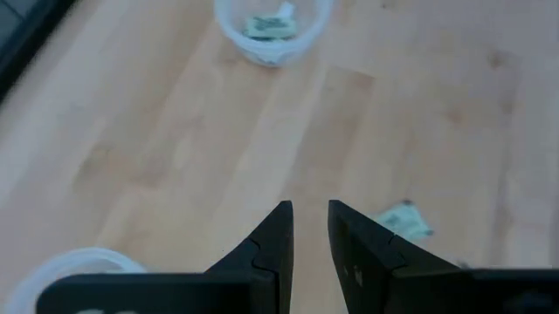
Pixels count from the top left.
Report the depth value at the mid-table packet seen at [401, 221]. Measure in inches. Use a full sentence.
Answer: The mid-table packet seen at [401, 221] has a depth from the camera of 9.4 inches.
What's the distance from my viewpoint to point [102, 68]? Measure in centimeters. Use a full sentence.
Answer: Point [102, 68] is at a depth of 29.1 centimeters.
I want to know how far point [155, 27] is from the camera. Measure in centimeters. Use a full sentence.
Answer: The camera sees point [155, 27] at a depth of 30.6 centimeters.
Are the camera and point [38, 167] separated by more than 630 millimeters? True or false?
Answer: False.
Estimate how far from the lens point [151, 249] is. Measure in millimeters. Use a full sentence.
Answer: Point [151, 249] appears at a camera distance of 234 millimeters.
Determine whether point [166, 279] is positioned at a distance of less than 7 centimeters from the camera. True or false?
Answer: True.
